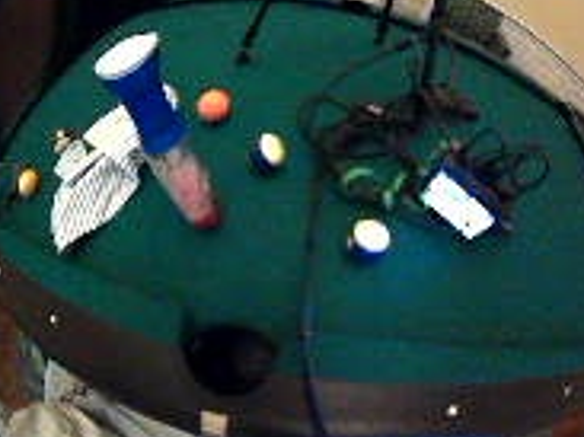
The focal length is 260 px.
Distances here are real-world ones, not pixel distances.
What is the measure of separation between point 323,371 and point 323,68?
0.594 meters

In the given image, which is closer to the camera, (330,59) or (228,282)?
(228,282)

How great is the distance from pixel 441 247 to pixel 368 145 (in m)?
0.217

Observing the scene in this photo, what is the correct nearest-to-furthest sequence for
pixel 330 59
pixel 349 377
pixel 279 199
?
pixel 349 377 < pixel 279 199 < pixel 330 59

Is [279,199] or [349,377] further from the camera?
[279,199]

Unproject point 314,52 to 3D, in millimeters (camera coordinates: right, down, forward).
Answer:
(41, -414, 569)

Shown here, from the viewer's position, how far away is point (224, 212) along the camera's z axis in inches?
14.92

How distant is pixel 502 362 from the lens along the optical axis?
0.878 ft

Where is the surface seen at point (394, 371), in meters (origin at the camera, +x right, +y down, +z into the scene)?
(0.125, 0.197, 0.278)

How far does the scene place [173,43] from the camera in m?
0.590

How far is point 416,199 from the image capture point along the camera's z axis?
15.55 inches

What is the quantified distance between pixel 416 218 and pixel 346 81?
34.4cm

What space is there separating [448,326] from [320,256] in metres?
0.221

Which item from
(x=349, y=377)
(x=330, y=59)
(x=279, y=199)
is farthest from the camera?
(x=330, y=59)

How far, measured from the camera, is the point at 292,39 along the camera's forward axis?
0.597 metres

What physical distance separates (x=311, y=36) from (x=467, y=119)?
46.8 centimetres

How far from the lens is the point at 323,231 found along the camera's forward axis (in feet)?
1.227

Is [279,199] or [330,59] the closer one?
[279,199]

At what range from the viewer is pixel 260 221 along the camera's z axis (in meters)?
0.373

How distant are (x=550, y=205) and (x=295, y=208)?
0.606 metres

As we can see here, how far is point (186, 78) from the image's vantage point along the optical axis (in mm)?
511

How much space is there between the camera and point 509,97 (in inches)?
22.42

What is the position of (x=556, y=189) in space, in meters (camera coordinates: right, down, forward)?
(0.677, -0.090, 0.432)
